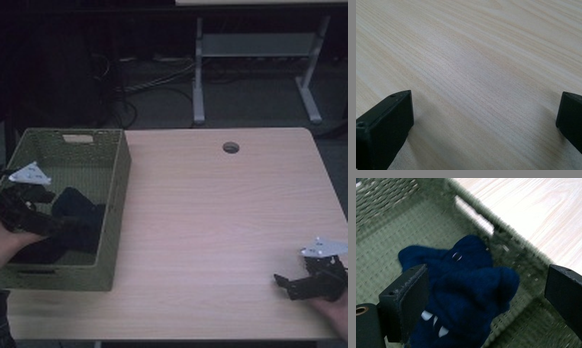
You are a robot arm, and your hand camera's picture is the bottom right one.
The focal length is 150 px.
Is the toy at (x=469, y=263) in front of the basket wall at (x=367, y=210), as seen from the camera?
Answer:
Yes
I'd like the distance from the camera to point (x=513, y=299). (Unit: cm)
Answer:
Somewhere near 24.4 cm.
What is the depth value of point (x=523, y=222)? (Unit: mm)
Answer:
Its depth is about 304 mm.
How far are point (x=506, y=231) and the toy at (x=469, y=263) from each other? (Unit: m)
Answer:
Straight line: 0.076 m.
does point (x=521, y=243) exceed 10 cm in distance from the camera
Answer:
Yes
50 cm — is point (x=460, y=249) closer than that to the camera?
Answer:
Yes
